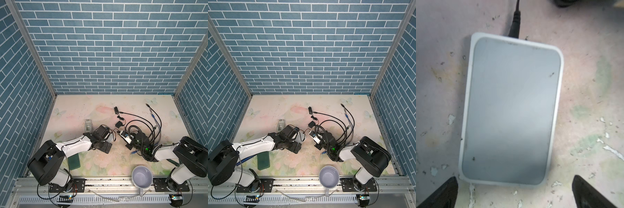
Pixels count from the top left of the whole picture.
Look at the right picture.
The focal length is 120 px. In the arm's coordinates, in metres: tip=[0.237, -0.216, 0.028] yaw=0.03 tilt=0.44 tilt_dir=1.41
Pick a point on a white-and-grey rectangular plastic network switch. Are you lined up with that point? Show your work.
White-and-grey rectangular plastic network switch: pixel (510, 111)
Where the gripper would land: (513, 181)
Offset right in the picture: about -0.001 m
Offset up in the picture: about 0.053 m
Picture right, in the arm's axes = (cos(yaw), sin(yaw)) = (cos(0.03), sin(0.03)) = (1.000, 0.030)
Picture up, in the arm's axes = (-sin(yaw), cos(yaw)) = (-0.030, 1.000)
Move = offset right * picture right + offset up * picture up = -0.001 * (1.000, 0.030) + 0.053 * (-0.030, 1.000) = (-0.003, 0.053) m
Goal = tip + move = (0.237, -0.216) + (-0.003, 0.053) = (0.234, -0.163) m
Length of the move = sqrt((-0.003)^2 + 0.053^2) = 0.053 m
Lined up (within 0.02 m)? 0.053 >= 0.02, so no
